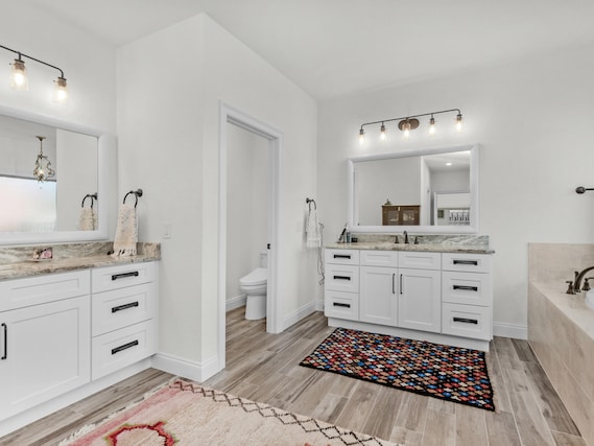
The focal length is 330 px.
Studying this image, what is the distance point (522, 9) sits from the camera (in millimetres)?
2335

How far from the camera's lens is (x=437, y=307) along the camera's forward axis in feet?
9.75

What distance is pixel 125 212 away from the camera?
2.49 m

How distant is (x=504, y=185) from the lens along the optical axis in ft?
10.4

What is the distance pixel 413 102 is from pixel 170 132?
2.56m

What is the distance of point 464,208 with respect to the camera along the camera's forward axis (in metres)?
3.32

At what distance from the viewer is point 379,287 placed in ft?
10.6

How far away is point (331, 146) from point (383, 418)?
2.99m

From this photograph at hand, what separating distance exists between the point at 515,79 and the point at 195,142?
300 centimetres

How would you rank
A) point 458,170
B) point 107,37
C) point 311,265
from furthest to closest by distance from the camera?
point 311,265 > point 458,170 > point 107,37

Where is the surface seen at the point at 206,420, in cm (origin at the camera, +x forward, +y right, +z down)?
(184, -51, 110)

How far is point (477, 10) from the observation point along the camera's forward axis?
2354mm

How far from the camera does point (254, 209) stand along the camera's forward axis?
4480mm

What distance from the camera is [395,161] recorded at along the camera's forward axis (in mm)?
3689

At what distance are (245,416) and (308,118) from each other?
10.3 feet

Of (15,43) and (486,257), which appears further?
(486,257)

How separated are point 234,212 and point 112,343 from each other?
235 centimetres

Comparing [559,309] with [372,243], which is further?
[372,243]

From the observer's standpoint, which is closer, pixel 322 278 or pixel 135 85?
pixel 135 85

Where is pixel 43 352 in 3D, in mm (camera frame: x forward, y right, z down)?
(1874, -1430, 730)

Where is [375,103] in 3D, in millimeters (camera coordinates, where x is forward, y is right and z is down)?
(3791, 905, -1374)

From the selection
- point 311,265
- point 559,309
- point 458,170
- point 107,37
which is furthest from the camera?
point 311,265

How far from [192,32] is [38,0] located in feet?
3.19
